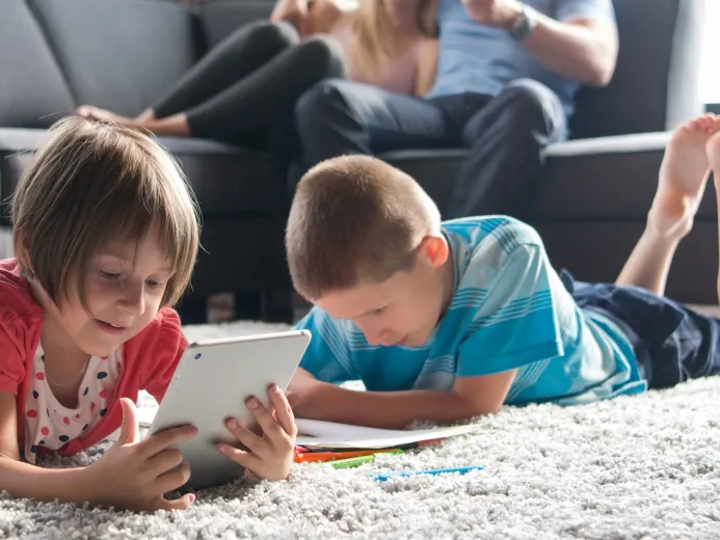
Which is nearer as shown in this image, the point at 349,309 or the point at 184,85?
the point at 349,309

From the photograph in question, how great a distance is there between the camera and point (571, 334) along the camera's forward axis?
4.29 ft

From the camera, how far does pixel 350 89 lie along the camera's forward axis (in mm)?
2170

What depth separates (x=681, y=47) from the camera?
2.41 m

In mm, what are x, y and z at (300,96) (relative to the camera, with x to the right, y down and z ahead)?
(-114, -334, 2255)

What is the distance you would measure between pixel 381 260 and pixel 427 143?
48.4 inches

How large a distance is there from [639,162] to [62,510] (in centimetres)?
143

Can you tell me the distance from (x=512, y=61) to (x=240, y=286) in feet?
2.32

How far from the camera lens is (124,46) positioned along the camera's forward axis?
2.76 metres

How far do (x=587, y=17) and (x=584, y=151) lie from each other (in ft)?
1.16

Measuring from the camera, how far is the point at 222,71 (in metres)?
2.34

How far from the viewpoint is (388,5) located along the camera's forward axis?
2571 mm

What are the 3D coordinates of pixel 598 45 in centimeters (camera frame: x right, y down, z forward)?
(46, -43, 227)

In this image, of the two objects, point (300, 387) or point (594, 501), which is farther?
point (300, 387)

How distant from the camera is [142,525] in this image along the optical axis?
765mm

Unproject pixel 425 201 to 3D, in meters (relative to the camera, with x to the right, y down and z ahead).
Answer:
(0.07, -0.07, 1.19)

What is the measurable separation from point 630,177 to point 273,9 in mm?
1247

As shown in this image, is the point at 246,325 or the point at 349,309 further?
the point at 246,325

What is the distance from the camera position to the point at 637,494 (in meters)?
0.88

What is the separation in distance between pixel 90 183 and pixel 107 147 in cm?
3

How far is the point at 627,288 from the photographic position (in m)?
1.55

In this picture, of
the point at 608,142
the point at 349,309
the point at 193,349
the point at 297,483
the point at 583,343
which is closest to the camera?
the point at 193,349

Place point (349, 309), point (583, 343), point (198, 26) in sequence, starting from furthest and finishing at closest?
point (198, 26)
point (583, 343)
point (349, 309)
